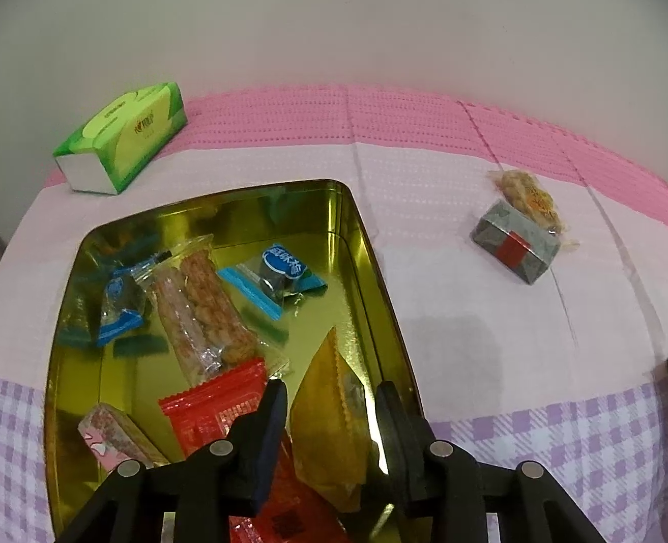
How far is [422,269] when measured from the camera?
0.204 metres

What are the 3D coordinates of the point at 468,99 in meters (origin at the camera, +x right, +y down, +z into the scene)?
(0.190, -0.250, 0.368)

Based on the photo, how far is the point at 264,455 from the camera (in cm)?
6.9

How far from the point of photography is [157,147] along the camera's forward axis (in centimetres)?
28.4

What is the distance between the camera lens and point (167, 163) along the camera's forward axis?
0.895 ft

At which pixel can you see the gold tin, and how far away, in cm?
(358,248), 16.7 cm

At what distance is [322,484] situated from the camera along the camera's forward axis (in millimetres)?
98

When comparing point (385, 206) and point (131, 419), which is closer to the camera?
point (131, 419)

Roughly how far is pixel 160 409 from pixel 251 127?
0.285 metres

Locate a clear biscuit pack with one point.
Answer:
[206,304]

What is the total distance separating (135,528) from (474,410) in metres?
0.167

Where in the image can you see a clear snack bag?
[529, 197]

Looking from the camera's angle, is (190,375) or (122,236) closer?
(190,375)

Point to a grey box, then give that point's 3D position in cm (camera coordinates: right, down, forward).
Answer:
[516,248], at (13.0, -2.0, 19.7)

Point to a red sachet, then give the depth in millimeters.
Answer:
(221,411), 134 millimeters

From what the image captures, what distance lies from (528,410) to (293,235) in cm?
18.9

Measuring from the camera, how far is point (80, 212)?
23.9 cm

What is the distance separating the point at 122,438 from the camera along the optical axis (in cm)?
10.7

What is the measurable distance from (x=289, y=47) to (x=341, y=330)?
350 millimetres

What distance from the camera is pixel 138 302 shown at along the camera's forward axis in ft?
0.545

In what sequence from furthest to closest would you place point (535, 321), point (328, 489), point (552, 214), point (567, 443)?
point (552, 214) > point (535, 321) > point (567, 443) > point (328, 489)

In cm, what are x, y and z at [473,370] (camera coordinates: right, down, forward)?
(8.2, 5.6, 16.4)

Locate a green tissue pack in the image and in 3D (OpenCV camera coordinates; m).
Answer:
(124, 136), at (-0.198, -0.137, 0.232)
